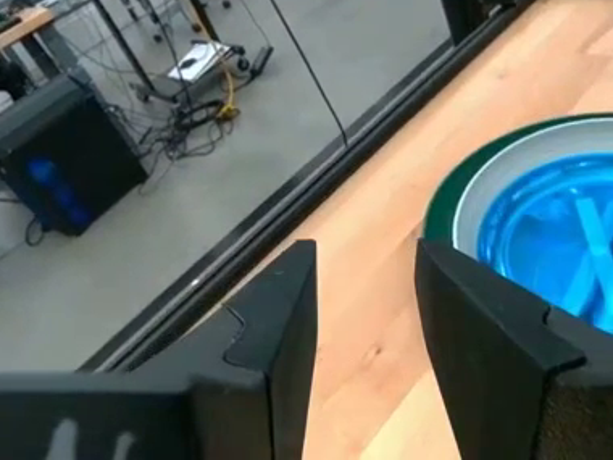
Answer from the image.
In the direction the gripper is pointing, how far off is the translucent bright blue plate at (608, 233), in centimetres? Format: JSON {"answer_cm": 23.1}
Looking at the image, how far left or right of the fingertips is the translucent bright blue plate, in centimetres? Format: JSON Use signs: + is left. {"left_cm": -19.5}
